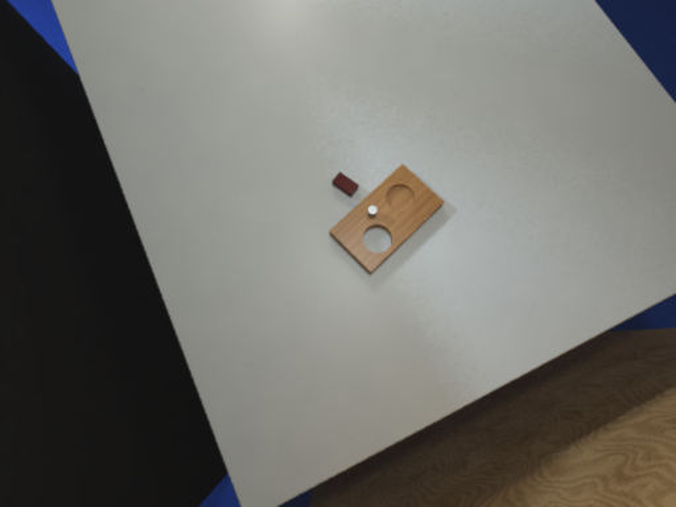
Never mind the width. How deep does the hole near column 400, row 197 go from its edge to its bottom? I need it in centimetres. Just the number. 0.5
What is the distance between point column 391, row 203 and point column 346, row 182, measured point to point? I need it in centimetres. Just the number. 7.8
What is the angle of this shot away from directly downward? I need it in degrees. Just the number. 14
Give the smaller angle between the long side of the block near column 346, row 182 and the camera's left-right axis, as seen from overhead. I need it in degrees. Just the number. 37
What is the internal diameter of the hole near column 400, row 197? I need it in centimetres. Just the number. 4.5
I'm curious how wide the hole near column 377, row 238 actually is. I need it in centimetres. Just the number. 4.5
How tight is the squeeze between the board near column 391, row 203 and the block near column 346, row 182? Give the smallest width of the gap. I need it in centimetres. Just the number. 1.9
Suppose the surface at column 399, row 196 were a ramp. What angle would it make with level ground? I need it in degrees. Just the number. 0
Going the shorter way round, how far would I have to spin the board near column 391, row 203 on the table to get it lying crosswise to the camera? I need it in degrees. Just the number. 44
